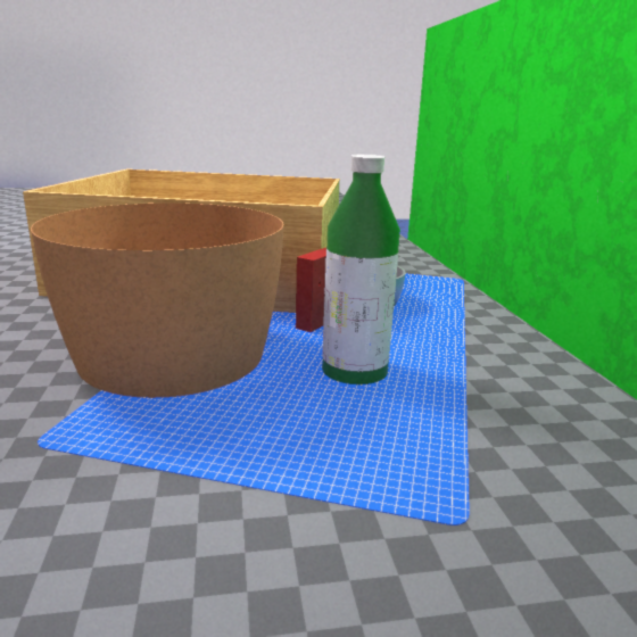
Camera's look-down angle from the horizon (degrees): 21
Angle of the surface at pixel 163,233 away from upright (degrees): 5
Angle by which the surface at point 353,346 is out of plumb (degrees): 0
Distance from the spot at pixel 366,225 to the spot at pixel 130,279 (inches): 8.1
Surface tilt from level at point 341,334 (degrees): 90
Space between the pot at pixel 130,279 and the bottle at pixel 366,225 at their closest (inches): 1.8
